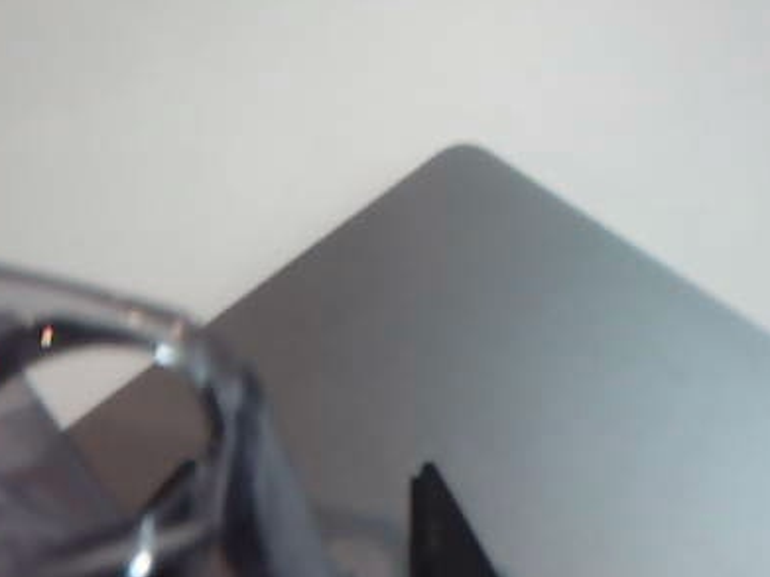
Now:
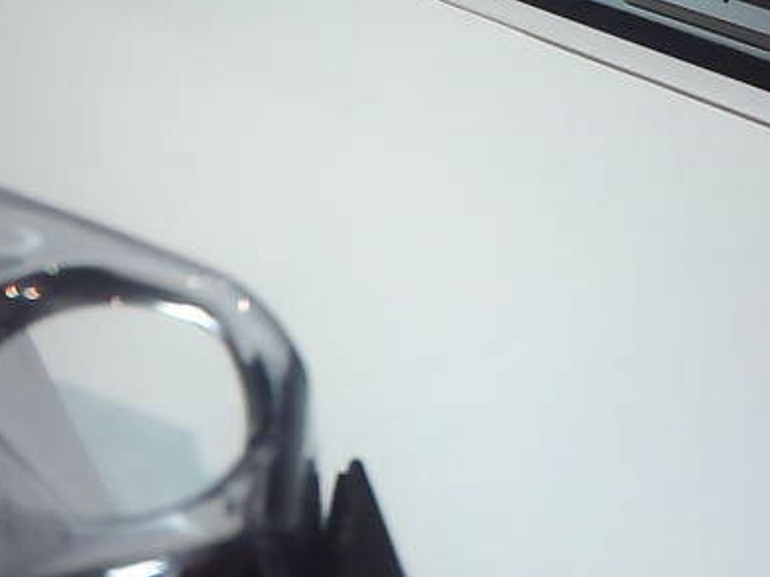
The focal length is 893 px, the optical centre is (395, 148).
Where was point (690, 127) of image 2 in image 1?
out of view
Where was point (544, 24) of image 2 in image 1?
out of view
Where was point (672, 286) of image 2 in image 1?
out of view
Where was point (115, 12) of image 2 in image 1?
out of view
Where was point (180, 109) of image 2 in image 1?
out of view
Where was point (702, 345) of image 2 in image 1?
out of view
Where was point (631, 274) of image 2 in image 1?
out of view
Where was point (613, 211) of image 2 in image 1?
out of view
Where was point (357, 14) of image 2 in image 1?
out of view
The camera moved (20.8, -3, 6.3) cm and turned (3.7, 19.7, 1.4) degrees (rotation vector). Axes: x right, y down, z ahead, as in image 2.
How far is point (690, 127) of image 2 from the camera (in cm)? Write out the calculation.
Same point in image 1: out of view, so can't triangulate
Depth ~ 25.4 cm
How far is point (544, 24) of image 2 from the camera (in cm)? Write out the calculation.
Same point in image 1: out of view, so can't triangulate
Depth ~ 29.3 cm
